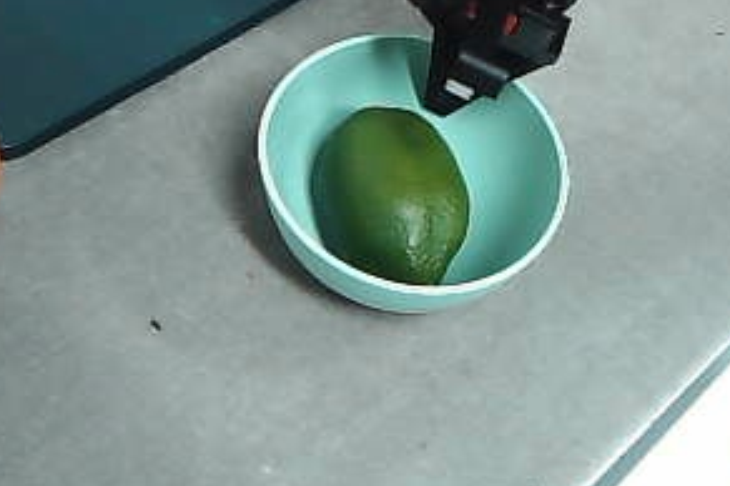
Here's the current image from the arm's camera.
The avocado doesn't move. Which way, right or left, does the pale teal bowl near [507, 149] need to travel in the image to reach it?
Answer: Left.
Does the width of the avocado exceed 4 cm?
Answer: Yes.
